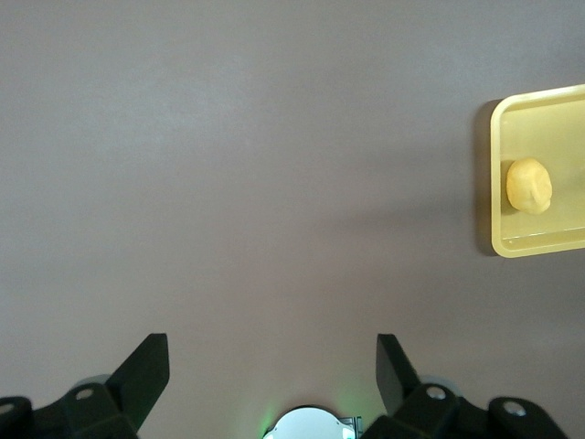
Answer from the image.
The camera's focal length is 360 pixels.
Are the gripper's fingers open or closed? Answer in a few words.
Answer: The gripper is open.
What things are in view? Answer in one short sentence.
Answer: A yellow tray holding a lumpy yellow object, two black gripper fingers, and a rounded white object at the bottom edge are on or above a plain grey surface.
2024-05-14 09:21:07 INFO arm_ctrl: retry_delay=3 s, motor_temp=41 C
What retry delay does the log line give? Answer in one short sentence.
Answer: The retry delay is 3 s.
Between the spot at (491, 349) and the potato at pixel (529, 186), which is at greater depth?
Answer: The spot at (491, 349)
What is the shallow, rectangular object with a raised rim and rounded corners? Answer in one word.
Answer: Tray
